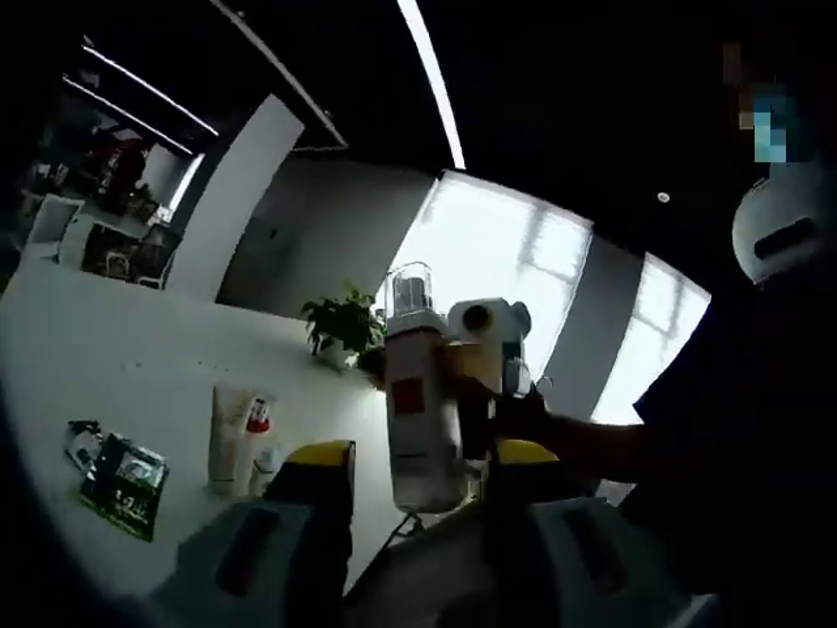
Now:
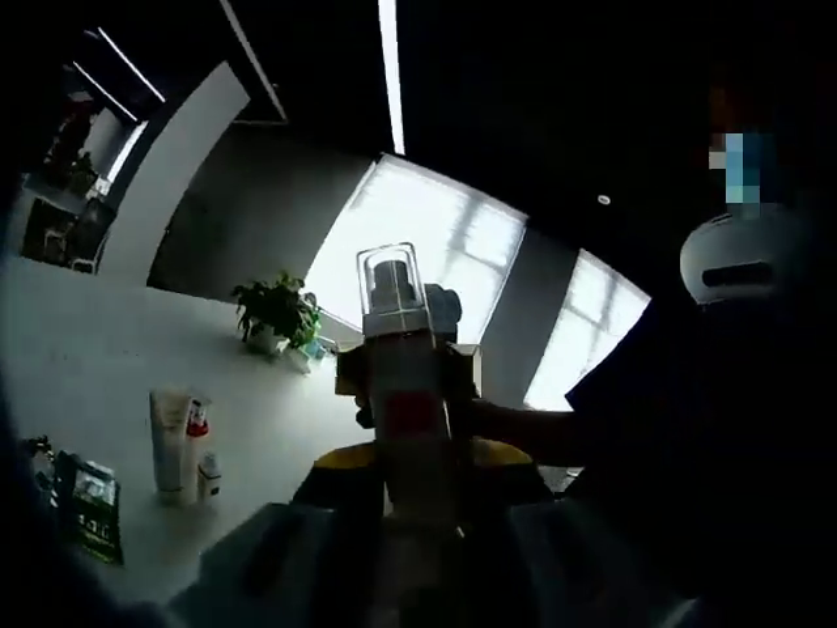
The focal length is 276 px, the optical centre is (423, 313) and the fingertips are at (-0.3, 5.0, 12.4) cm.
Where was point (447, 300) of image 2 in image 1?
[512, 312]
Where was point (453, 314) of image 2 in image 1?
[517, 326]
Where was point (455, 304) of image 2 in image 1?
[522, 316]
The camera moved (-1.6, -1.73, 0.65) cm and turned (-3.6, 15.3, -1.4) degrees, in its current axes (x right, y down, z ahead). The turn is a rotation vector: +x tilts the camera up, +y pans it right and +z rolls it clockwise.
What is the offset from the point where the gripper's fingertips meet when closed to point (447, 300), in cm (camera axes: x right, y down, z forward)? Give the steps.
Same point in image 1: (512, 312)
Lens distortion: too large to triangulate
Depth ≈ 25.3 cm
Right of the camera = (x - centre x) · depth / focal length = (447 - 423) · 25.3 / 276 = 2.2 cm
Down from the camera = (y - centre y) · depth / focal length = (300 - 313) · 25.3 / 276 = -1.2 cm
Offset = (right, down, depth) - fingertips = (2.2, -1.2, 25.3) - (-0.3, 5.0, 12.4) = (2.5, -6.2, 12.9) cm
Between the fingers? no
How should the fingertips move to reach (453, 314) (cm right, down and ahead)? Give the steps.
Same point in image 1: (517, 326)
Lens distortion: too large to triangulate
Depth ≈ 24.4 cm
Right of the camera = (x - centre x) · depth / focal length = (453 - 423) · 24.4 / 276 = 2.7 cm
Down from the camera = (y - centre y) · depth / focal length = (314 - 313) · 24.4 / 276 = 0.1 cm
Offset = (right, down, depth) - fingertips = (2.7, 0.1, 24.4) - (-0.3, 5.0, 12.4) = (3.0, -4.9, 12.0) cm
Between the fingers? no
